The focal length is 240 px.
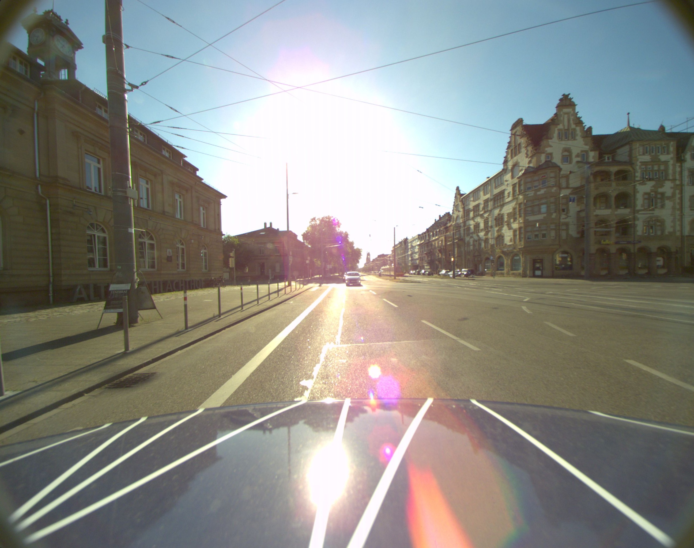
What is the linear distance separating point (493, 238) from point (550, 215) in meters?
12.0

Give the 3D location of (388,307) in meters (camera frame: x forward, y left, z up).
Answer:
(11.13, -1.84, -1.42)

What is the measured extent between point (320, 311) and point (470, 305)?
6.92 meters

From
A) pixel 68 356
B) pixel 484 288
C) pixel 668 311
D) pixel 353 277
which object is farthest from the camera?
pixel 353 277

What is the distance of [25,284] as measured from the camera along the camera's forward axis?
36.3ft

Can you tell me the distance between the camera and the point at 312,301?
14.5m

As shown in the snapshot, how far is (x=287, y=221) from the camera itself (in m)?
26.5

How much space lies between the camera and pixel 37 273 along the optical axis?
1148cm

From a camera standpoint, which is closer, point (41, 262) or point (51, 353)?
point (51, 353)

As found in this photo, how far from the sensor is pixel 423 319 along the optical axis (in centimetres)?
838

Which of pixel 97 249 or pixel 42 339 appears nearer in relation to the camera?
pixel 42 339

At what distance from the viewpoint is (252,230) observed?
6137 cm

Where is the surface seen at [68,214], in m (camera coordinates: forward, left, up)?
(12.31, 14.15, 3.13)

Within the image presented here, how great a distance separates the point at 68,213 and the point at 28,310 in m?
4.95

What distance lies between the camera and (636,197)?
32082 millimetres

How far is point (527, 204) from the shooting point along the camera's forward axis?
35.4m

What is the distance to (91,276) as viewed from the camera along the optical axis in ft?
43.8

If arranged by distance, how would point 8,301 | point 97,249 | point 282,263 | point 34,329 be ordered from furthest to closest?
point 282,263 → point 97,249 → point 8,301 → point 34,329

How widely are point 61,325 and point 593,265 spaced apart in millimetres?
48637

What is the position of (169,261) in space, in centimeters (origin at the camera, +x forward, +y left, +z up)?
(1899, 1391, 117)

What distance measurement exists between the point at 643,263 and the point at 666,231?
4908 mm

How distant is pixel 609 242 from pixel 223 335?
4615cm
